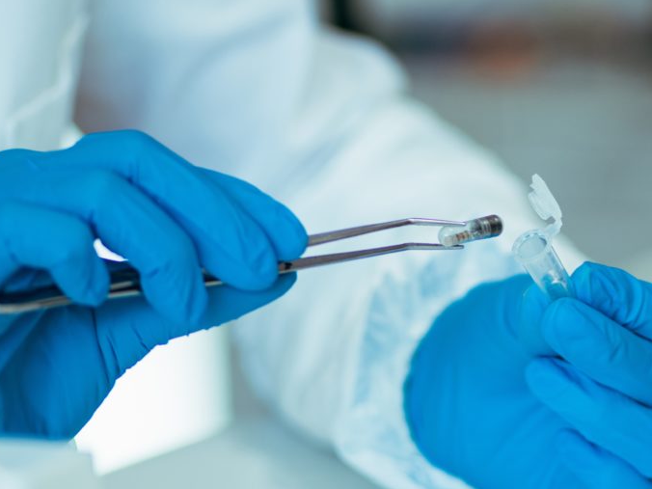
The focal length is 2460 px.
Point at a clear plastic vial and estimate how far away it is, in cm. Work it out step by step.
Location: (542, 262)
Edge pixels: (524, 233), (564, 295)
Size in the image = sqrt((564 - 524)^2 + (295 - 233)^2) = 74 px
Real size ≈ 2.0 cm
Depth = focal length * real size / size in the image = 2460 * 2.0 / 74 = 66.5 cm
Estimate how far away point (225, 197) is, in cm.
65.1
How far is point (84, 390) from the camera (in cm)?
69.2
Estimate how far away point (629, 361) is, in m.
0.671
